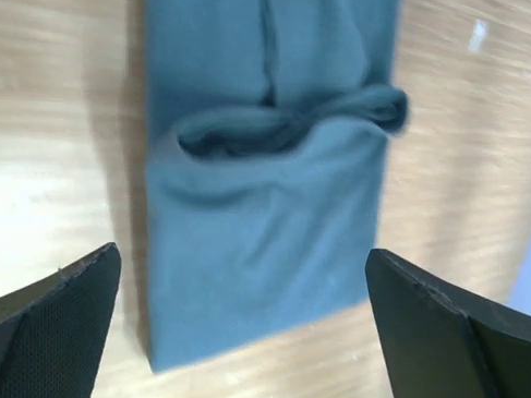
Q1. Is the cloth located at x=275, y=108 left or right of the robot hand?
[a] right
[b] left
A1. [a] right

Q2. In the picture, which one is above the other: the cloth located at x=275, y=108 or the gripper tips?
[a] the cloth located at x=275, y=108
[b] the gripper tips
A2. [a] the cloth located at x=275, y=108

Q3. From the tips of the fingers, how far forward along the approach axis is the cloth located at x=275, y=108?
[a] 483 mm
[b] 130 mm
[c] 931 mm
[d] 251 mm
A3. [b] 130 mm

